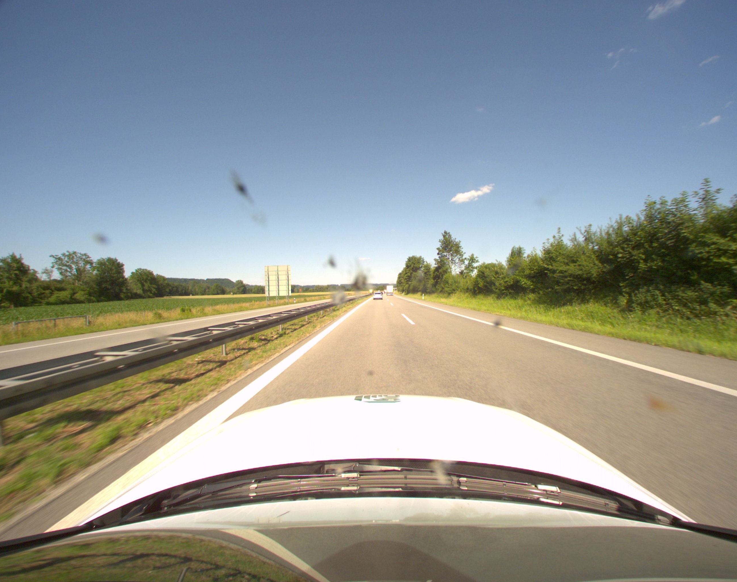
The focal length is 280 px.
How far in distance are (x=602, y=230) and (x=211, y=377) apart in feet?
65.6

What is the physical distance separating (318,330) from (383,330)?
8.55 ft

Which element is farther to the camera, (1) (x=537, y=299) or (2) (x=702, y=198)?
(1) (x=537, y=299)

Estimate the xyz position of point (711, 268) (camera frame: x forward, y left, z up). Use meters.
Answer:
(9.74, -12.36, 0.79)

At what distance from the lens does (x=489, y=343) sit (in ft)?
26.5

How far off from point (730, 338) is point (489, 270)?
22026 millimetres

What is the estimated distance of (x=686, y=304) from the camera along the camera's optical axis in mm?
9736

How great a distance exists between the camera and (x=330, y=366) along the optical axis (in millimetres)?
5715

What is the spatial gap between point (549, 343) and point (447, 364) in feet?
13.6

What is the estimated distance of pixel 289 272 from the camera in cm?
5366

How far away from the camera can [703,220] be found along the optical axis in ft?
30.1

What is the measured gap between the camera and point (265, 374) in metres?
5.19

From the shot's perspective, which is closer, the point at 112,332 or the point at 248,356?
the point at 248,356

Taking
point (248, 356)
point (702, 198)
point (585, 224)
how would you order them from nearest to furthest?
point (248, 356), point (702, 198), point (585, 224)

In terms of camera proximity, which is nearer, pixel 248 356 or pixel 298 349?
pixel 248 356

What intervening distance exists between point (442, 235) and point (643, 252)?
41.8 meters

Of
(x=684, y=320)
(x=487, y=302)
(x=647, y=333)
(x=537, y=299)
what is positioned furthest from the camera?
(x=487, y=302)

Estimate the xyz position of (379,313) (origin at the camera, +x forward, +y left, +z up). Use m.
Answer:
(19.54, -0.78, -1.56)

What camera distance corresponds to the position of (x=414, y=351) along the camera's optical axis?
6.98m

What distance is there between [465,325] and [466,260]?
40.8 m

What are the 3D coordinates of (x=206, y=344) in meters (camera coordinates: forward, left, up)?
(5.60, 3.24, -1.06)

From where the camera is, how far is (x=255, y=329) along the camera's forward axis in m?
7.82

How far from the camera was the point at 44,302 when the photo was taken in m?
73.0
